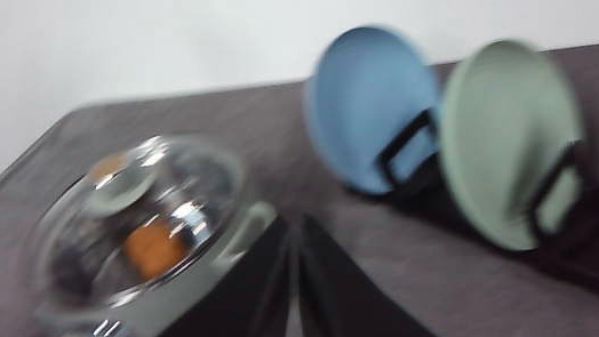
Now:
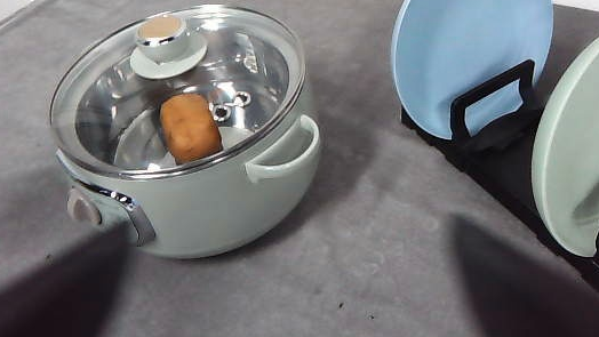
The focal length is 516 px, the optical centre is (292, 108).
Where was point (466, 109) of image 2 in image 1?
[391, 163]
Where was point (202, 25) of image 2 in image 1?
[145, 162]
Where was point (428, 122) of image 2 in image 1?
[365, 185]
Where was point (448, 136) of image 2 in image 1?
[384, 189]
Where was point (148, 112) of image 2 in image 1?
[115, 252]
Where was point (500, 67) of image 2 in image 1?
[404, 123]
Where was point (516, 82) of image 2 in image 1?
[423, 131]
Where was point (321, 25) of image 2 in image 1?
[254, 135]
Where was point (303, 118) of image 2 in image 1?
[254, 208]
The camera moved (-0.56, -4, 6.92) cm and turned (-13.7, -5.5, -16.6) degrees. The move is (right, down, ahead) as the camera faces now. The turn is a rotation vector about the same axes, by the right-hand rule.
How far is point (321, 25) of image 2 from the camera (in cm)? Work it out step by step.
Match in image 1: (254, 135)
Lens distortion: small
Corrected for the turn = (254, 135) rotated by (13.7, 5.5, 16.6) degrees = (315, 7)
Parallax in y = 7 − 25 = -18 px
Pixels from centre = 7 − 108 = -101 px
Depth = (focal length × move down − pixels from centre × move ahead) / parallax = (516 × (-4) − (-101) × 6.92) / (-18) = (-2064 − (-698.92)) / (-18) = -1365.08 / (-18) = 75.8 cm
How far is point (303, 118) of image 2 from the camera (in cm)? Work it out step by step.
Match in image 1: (254, 208)
Lens distortion: small
Corrected for the turn = (254, 208) rotated by (13.7, 5.5, 16.6) degrees = (295, 77)
Parallax in y = 77 − 118 = -41 px
Pixels from centre = 77 − 108 = -31 px
Depth = (focal length × move down − pixels from centre × move ahead) / parallax = (516 × (-4) − (-31) × 6.92) / (-41) = (-2064 − (-214.52)) / (-41) = -1849.48 / (-41) = 45.1 cm
